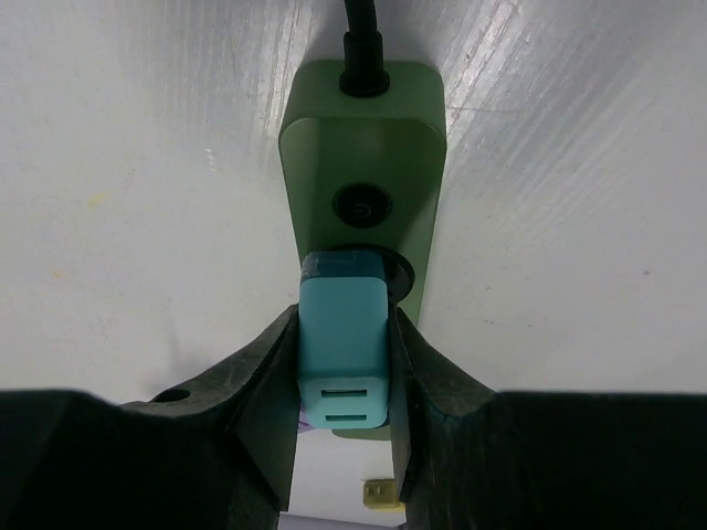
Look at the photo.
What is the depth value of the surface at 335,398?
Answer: Somewhere near 0.099 m.
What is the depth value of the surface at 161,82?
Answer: Somewhere near 0.135 m.
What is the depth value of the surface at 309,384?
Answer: Somewhere near 0.082 m.
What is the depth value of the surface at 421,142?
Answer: Somewhere near 0.113 m.
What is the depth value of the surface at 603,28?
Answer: Somewhere near 0.115 m.
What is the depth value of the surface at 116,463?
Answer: Somewhere near 0.030 m.
